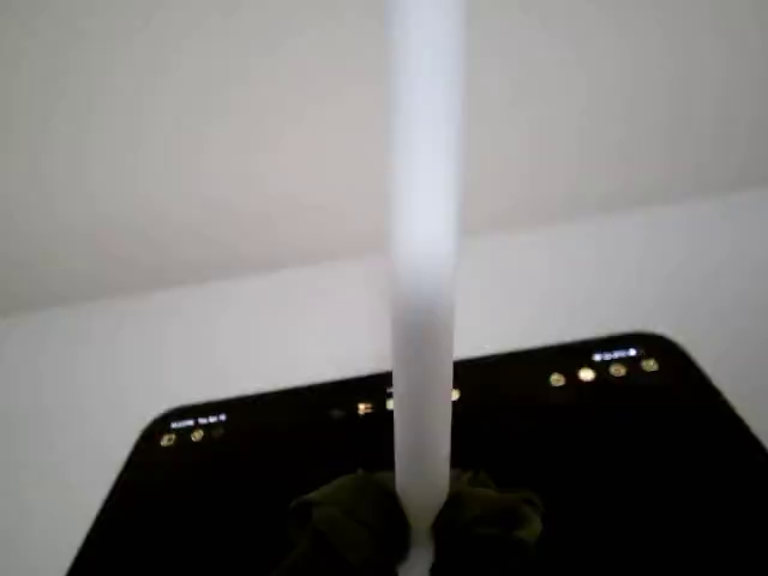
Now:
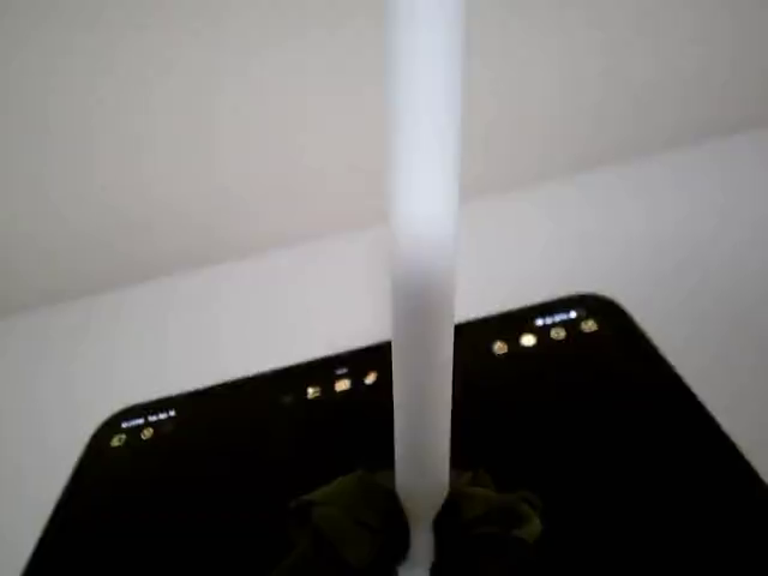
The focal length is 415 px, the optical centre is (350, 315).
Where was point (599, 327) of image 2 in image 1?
[659, 366]
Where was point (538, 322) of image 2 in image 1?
[596, 357]
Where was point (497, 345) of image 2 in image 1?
[554, 377]
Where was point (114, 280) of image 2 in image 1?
[161, 282]
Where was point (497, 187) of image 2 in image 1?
[545, 220]
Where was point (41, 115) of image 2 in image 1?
[114, 120]
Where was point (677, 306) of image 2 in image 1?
[736, 352]
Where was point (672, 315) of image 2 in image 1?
[732, 360]
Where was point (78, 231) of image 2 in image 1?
[134, 232]
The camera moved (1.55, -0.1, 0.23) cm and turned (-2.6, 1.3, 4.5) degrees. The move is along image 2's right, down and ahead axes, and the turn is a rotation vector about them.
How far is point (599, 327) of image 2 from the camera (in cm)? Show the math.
Match in image 1: (659, 366)
Lens distortion: small
Without the rotation = (659, 366) rotated by (2.6, -1.3, -4.5) degrees = (646, 323)
Parallax in x = 646 − 599 = 47 px
Pixels from centre = 646 − 350 = 296 px
Depth = (focal length × move right − pixels from centre × move ahead) / parallax = (415 × 1.55 − 296 × 0.23) / 47 = (643.25 − 68.08) / 47 = 575.17 / 47 = 12.2 cm
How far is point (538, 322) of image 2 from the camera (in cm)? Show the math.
Match in image 1: (596, 357)
Lens distortion: small
Without the rotation = (596, 357) rotated by (2.6, -1.3, -4.5) degrees = (585, 319)
Parallax in x = 585 − 538 = 47 px
Pixels from centre = 585 − 350 = 235 px
Depth = (focal length × move right − pixels from centre × move ahead) / parallax = (415 × 1.55 − 235 × 0.23) / 47 = (643.25 − 54.05) / 47 = 589.2 / 47 = 12.5 cm
